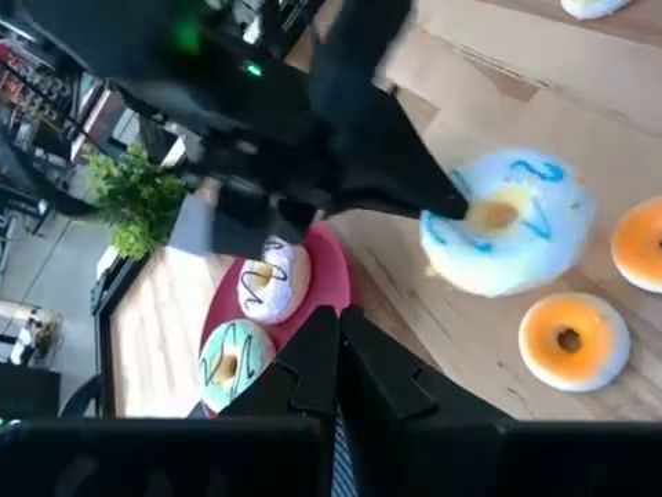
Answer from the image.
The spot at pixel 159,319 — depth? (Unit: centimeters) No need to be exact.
Looks like 60 centimeters.
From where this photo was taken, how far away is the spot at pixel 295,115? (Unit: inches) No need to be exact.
I'd estimate 9 inches.
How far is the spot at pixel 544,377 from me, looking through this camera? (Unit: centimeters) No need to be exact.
Approximately 23 centimeters.
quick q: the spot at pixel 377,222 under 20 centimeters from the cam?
no
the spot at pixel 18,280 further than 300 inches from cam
no
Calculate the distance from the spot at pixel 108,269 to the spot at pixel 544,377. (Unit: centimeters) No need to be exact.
Looks like 73 centimeters.
